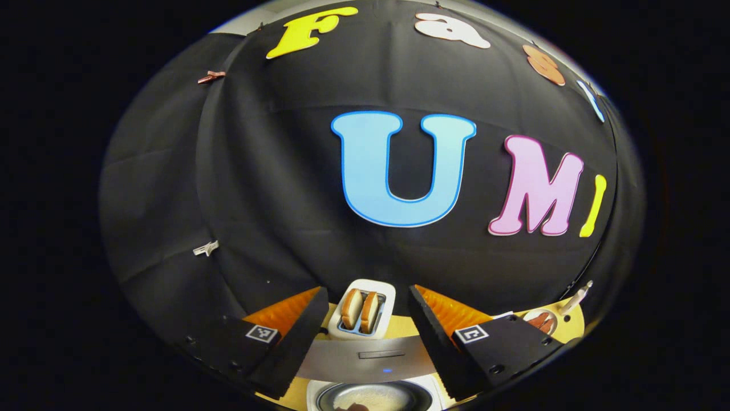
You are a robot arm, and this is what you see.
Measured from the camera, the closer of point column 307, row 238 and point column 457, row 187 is point column 457, row 187.
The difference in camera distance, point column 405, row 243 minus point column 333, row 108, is 8.3 cm.
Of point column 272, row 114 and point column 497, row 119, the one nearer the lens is point column 497, row 119.
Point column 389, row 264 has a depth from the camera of 48.8 cm.
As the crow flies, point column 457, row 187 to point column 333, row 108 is 37.1 cm.
